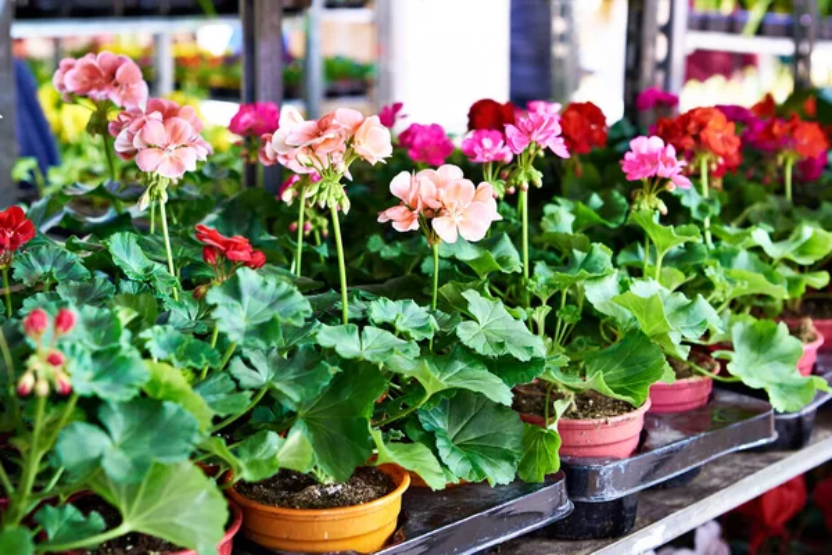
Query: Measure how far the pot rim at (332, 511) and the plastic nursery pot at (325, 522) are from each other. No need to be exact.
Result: 1 cm.
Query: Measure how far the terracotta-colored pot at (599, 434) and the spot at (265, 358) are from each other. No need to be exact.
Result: 34 cm.
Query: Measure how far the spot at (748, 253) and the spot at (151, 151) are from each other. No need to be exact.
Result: 66 cm.
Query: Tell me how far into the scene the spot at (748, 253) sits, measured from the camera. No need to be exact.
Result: 178 cm.
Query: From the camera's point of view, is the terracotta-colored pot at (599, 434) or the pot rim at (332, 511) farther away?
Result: The terracotta-colored pot.
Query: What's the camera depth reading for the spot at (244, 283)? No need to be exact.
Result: 128 cm.
